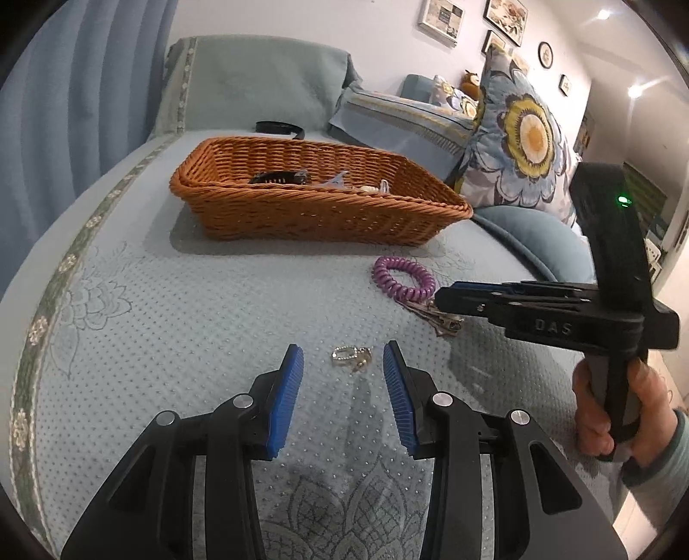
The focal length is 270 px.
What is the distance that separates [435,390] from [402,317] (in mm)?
111

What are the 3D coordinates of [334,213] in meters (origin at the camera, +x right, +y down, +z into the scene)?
(-0.008, -0.060, 0.215)

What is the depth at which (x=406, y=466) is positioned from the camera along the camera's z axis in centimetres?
11.1

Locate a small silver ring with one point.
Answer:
(350,354)

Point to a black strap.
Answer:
(278, 127)

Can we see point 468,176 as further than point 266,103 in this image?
No

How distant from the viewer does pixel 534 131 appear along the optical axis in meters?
0.36

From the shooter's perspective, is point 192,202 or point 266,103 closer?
point 192,202

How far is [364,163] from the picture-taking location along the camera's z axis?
0.36 metres

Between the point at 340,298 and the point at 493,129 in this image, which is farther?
the point at 493,129

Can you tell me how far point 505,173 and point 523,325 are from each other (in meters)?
0.44

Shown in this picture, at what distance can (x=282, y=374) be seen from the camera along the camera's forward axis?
0.10 metres

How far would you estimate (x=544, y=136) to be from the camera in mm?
372

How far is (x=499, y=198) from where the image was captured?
44.6 cm

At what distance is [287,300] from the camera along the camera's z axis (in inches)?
7.22

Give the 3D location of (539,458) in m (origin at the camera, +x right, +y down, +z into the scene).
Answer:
(0.056, 0.050, 0.048)

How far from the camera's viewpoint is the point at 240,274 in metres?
0.19

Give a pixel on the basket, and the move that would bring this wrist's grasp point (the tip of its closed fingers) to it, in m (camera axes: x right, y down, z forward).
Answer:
(310,211), offset (-0.027, -0.094, 0.079)

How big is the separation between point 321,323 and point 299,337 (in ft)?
0.06

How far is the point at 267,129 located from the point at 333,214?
848 millimetres
